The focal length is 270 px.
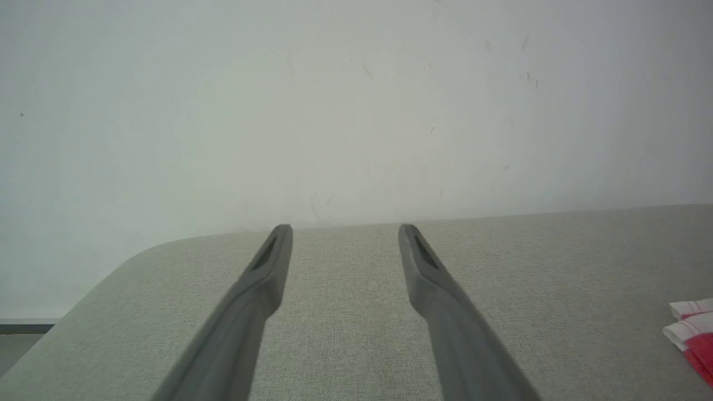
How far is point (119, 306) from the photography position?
1.015 feet

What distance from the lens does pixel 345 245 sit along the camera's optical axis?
367 millimetres

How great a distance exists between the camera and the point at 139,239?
1.944 ft

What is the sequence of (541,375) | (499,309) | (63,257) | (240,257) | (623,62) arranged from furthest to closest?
(63,257) → (623,62) → (240,257) → (499,309) → (541,375)

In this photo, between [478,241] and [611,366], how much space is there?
167 mm

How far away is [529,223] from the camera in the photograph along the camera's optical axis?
35.8cm

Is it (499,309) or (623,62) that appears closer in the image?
(499,309)

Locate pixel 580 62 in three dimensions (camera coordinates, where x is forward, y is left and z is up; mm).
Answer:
(462, -396, 229)

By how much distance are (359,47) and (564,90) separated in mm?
381

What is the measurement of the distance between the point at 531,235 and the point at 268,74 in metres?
0.450

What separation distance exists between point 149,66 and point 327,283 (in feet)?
1.475

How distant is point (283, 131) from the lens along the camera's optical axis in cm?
49.5

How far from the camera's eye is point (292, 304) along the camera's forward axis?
27.9cm

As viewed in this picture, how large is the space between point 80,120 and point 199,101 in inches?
8.73

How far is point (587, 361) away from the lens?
187 millimetres

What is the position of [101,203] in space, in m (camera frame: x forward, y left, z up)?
(0.543, 0.520, -0.022)

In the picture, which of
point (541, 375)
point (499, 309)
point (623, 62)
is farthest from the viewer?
point (623, 62)

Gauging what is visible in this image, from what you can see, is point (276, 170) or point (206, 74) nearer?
point (206, 74)

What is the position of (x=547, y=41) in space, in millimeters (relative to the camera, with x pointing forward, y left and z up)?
(444, -323, 254)

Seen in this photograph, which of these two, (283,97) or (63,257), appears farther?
(63,257)

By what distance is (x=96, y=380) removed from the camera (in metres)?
0.223

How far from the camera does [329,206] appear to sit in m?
0.576

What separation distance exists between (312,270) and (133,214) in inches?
18.78
